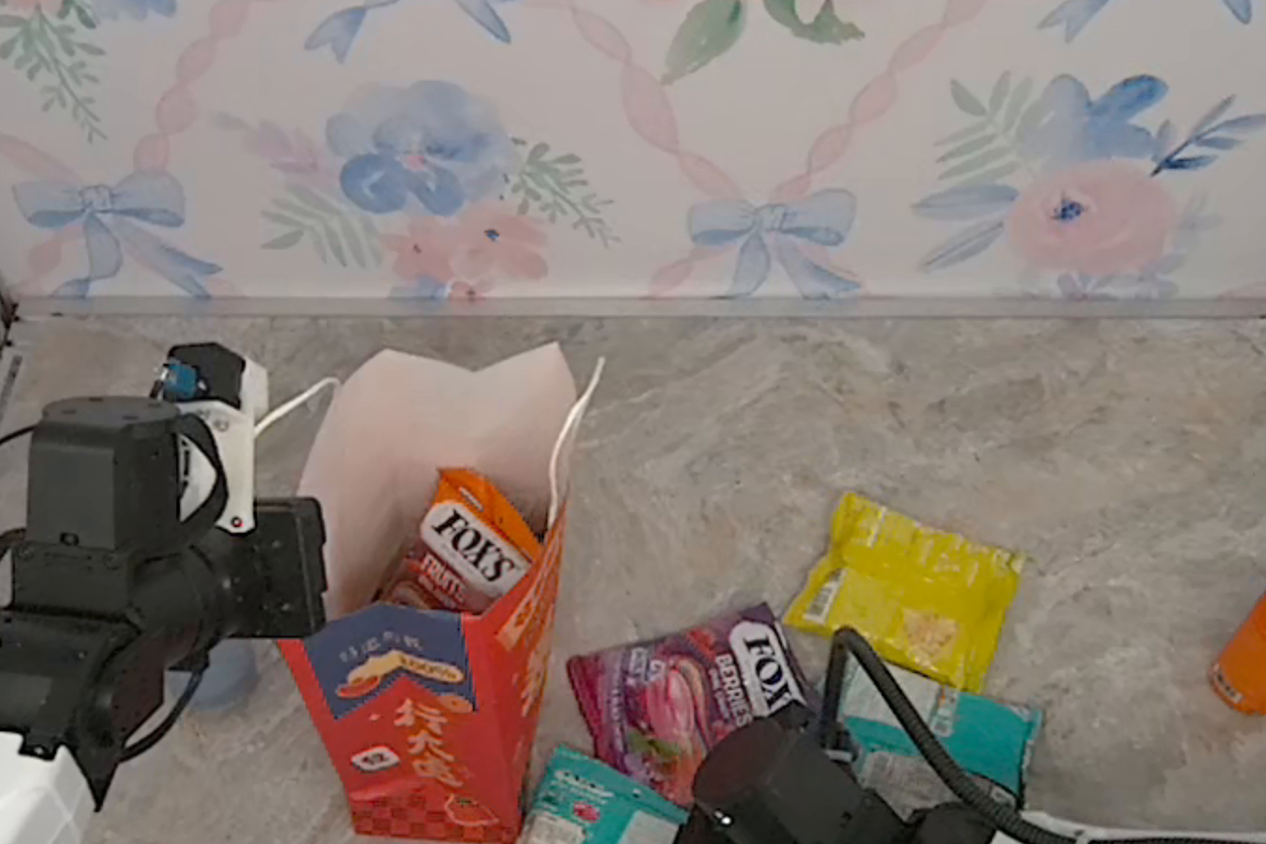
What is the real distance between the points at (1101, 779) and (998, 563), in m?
0.170
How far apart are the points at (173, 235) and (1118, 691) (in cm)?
84.8
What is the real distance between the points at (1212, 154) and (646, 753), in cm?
68.6
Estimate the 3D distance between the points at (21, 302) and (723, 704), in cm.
73.6
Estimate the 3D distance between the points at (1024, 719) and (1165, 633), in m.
0.154
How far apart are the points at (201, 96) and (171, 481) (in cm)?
59.4
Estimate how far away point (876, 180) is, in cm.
116.7
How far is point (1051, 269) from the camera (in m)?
1.250
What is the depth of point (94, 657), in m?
0.530
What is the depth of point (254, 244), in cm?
122.1
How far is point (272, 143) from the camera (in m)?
1.137
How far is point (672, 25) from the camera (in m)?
1.063
